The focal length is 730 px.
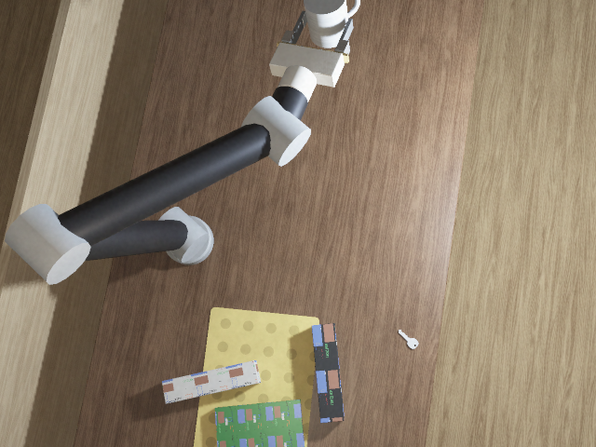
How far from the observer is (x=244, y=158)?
3.691 ft

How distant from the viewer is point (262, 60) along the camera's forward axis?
63.93 inches

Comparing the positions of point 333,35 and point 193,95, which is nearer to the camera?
point 333,35

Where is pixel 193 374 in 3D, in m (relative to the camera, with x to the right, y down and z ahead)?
(-0.210, 0.303, 1.471)

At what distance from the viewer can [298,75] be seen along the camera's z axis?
1190 millimetres

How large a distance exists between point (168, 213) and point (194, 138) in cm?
23.1

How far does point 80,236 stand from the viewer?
1.018 meters

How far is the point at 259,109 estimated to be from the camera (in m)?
1.144

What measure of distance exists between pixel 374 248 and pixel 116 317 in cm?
55.9

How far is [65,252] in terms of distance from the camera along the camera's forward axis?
98.7 centimetres

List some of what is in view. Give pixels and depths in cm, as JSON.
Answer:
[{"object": "box", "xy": [210, 382], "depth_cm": 146.6}]

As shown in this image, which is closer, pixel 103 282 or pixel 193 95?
pixel 193 95

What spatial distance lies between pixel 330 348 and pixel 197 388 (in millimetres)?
275

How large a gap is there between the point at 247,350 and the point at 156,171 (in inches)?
21.94

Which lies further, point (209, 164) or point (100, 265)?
point (100, 265)

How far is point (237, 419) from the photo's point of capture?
4.812ft

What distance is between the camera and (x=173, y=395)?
4.812ft

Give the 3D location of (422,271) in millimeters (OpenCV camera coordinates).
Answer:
(258, 99, 1513)
